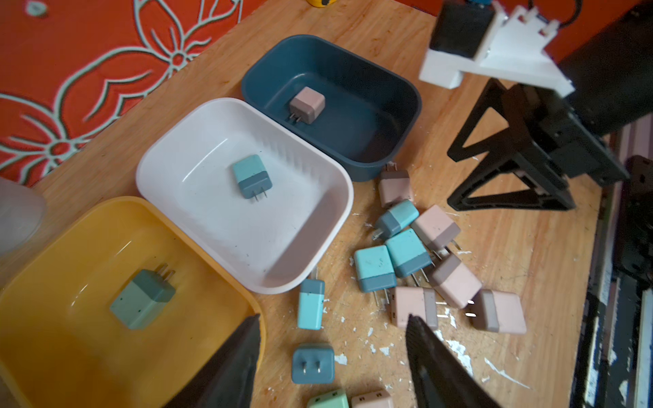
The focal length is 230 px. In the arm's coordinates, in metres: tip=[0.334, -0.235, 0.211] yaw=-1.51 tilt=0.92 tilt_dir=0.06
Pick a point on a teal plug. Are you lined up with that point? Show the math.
Teal plug: at (146, 295)
Spot straight below the gripper: (329, 319)
Gap right in the image ≈ -0.200 m
Gap up in the image ≈ 0.023 m
Image right, in the arm's axes = (cos(yaw), sin(yaw)) = (cos(-1.51), sin(-1.51)) = (0.061, -0.998)
Image up, in the arm's axes = (-sin(yaw), cos(yaw)) = (0.998, 0.061)
Move = gap right · image right + gap up · image up = -0.200 · (0.061, -0.998) + 0.023 · (0.998, 0.061) = (0.011, 0.201) m
Goal = tip + move = (0.334, -0.235) + (0.011, 0.201) = (0.345, -0.034) m
Distance to move = √(0.011² + 0.201²) = 0.201 m
Lined up (within 0.02 m)? 0.201 ≥ 0.02, so no
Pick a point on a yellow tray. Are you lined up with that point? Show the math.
Yellow tray: at (73, 360)
Spot straight below the gripper: (329, 319)
Gap right in the image ≈ -0.267 m
Gap up in the image ≈ -0.035 m
Image right, in the arm's axes = (cos(yaw), sin(yaw)) = (cos(-1.51), sin(-1.51)) = (0.061, -0.998)
Image up, in the arm's axes = (-sin(yaw), cos(yaw)) = (0.998, 0.061)
Move = gap right · image right + gap up · image up = -0.267 · (0.061, -0.998) + (-0.035) · (0.998, 0.061) = (-0.051, 0.264) m
Goal = tip + move = (0.334, -0.235) + (-0.051, 0.264) = (0.283, 0.029) m
Distance to move = √((-0.051)² + 0.264²) = 0.269 m
Lined up (within 0.02 m)? 0.269 ≥ 0.02, so no
